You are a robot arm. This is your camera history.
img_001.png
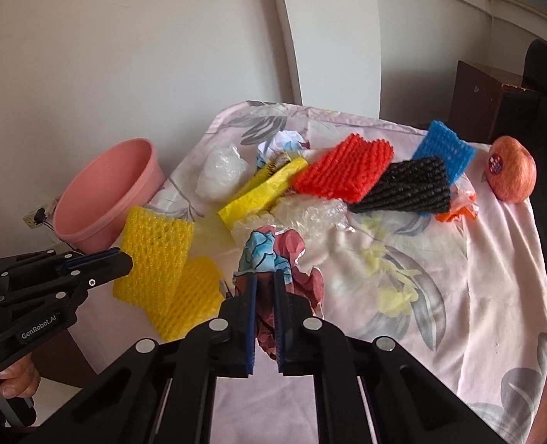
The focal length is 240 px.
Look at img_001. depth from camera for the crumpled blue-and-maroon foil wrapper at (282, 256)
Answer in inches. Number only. 5.3
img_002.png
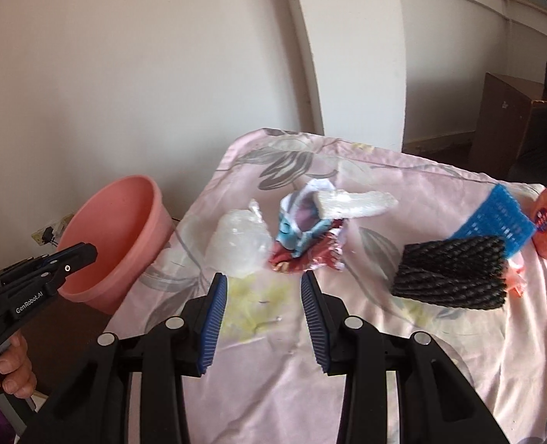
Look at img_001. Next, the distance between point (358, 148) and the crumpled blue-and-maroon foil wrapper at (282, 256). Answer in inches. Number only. 5.5
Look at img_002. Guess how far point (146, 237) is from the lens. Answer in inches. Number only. 9.5
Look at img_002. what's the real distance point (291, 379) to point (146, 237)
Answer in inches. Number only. 8.2
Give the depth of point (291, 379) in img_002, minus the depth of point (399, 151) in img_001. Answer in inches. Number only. -4.9
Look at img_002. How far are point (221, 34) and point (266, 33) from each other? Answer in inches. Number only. 4.5
